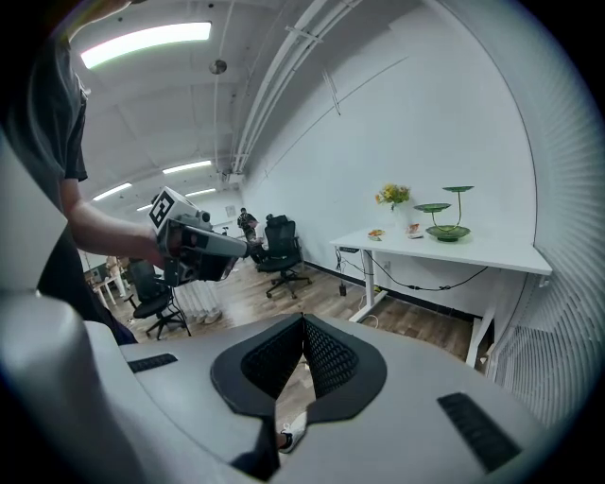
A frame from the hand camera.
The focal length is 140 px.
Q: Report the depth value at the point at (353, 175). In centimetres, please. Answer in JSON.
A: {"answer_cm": 137.2}
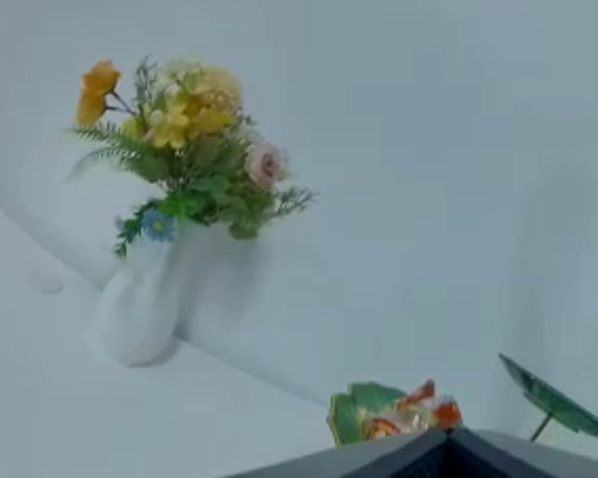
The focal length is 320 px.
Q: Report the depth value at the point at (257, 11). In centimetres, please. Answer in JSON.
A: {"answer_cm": 53.8}
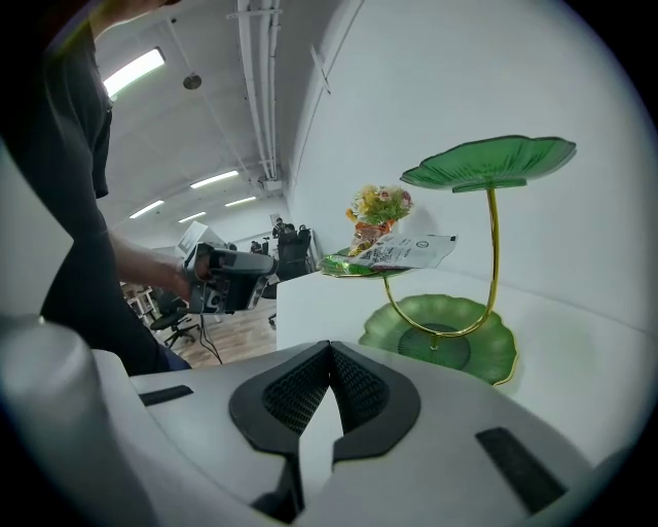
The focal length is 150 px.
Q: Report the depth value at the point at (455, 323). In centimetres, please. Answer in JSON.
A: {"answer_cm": 23.9}
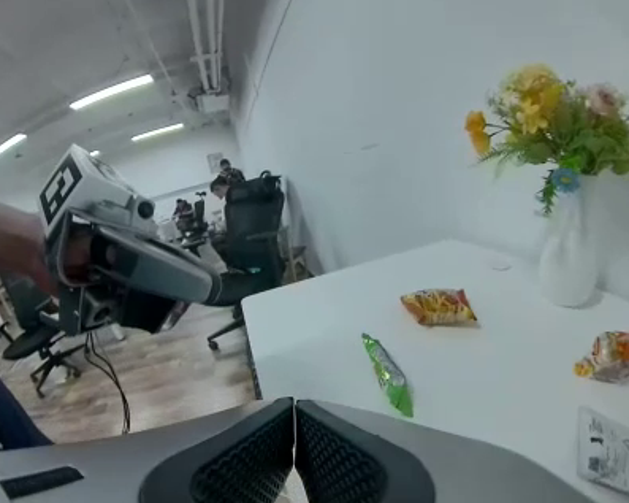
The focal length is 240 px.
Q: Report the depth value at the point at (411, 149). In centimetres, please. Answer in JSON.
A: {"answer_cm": 77.3}
